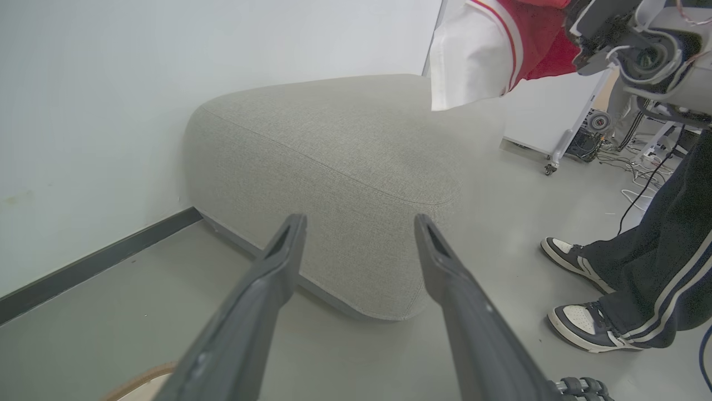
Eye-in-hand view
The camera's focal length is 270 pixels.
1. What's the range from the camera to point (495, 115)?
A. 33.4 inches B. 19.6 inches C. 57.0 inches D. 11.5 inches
A. 33.4 inches
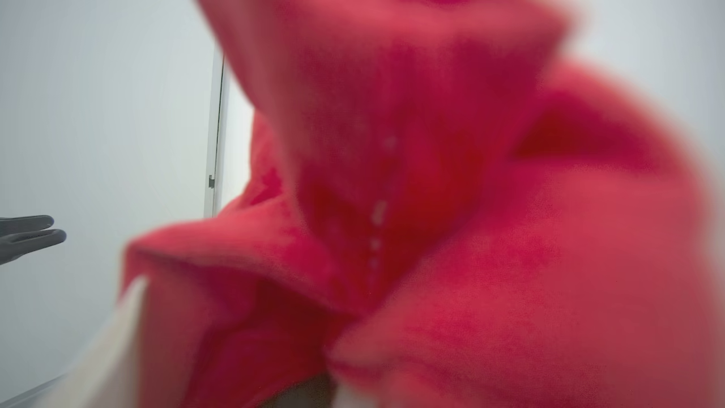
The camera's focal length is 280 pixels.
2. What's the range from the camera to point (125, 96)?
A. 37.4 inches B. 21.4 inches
B. 21.4 inches
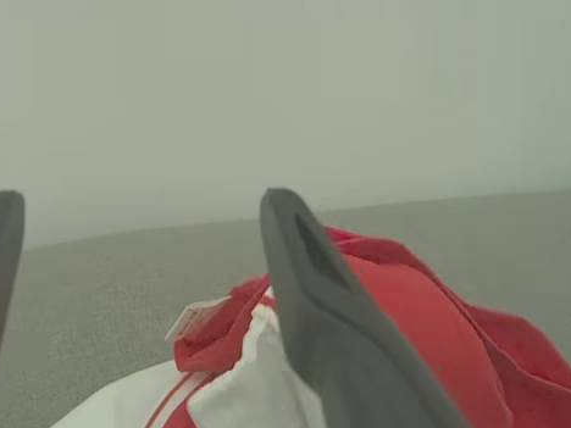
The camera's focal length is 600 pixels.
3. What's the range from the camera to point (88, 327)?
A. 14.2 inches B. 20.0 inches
A. 14.2 inches
